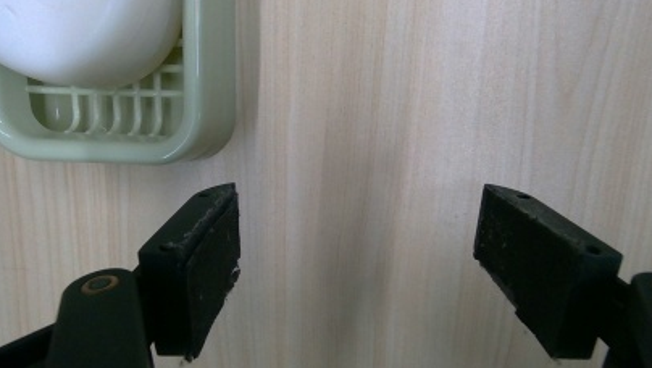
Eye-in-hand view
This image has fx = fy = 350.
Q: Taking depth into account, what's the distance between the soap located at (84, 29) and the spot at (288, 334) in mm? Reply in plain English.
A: About 149 mm, straight-line.
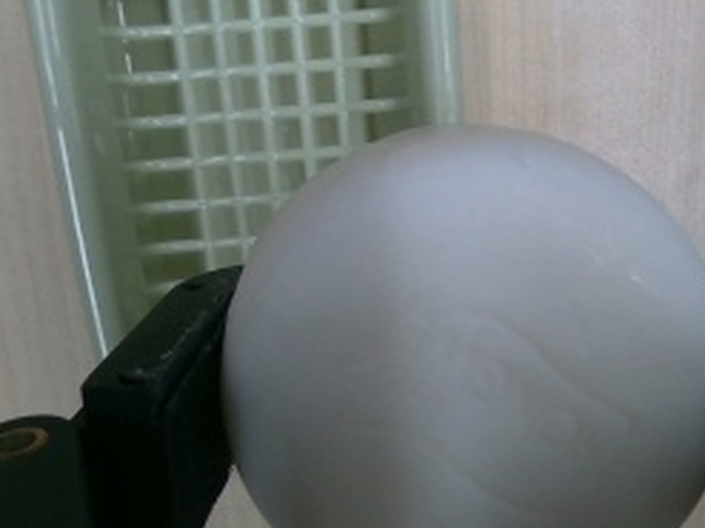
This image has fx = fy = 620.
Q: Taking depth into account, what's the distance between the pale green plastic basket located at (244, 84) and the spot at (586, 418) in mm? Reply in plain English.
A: About 109 mm, straight-line.
